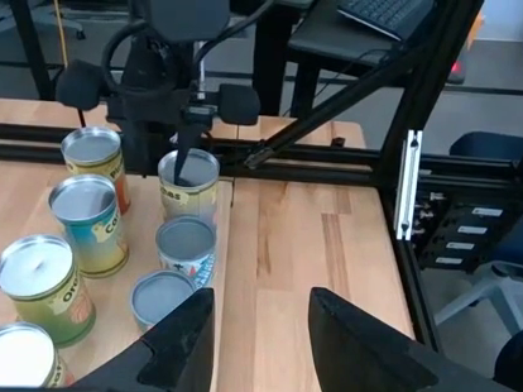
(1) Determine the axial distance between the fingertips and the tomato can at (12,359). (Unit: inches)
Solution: about 6.0 inches
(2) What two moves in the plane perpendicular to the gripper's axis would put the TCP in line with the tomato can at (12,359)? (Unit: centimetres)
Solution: left by 16.6 centimetres and down by 13.6 centimetres
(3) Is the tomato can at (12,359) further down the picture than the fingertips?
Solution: yes
